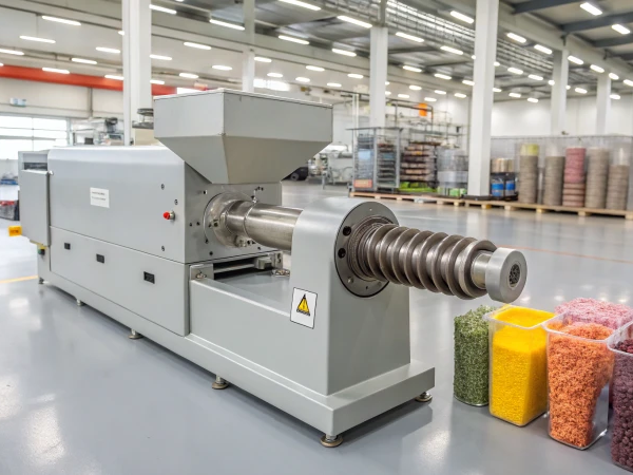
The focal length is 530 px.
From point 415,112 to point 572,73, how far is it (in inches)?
279

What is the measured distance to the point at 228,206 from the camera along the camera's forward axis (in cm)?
236

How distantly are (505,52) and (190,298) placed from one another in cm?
1594

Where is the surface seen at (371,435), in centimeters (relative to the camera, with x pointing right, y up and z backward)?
(19, -67, -178)

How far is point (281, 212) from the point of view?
213cm

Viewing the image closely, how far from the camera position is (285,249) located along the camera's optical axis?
2.15 m

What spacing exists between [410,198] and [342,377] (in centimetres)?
1055

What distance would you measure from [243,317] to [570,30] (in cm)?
1511

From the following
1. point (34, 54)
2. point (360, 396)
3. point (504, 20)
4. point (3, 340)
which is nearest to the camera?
point (360, 396)

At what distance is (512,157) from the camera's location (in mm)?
10811

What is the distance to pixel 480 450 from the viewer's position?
168 cm

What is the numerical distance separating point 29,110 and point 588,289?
64.5ft

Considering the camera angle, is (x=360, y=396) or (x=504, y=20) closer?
(x=360, y=396)

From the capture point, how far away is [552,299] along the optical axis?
11.3ft

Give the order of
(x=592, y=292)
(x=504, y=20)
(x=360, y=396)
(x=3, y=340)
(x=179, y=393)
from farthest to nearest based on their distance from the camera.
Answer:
(x=504, y=20)
(x=592, y=292)
(x=3, y=340)
(x=179, y=393)
(x=360, y=396)

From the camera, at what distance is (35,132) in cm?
1925

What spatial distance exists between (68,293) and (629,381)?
332 cm

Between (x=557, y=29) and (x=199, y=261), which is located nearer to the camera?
(x=199, y=261)

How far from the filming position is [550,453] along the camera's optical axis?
166 centimetres

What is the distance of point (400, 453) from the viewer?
5.47ft

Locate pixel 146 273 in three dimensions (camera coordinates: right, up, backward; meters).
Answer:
(-0.82, -0.18, -2.56)

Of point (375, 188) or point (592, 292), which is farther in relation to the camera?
point (375, 188)

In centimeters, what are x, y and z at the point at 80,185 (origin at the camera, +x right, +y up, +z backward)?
(-139, 31, -316)
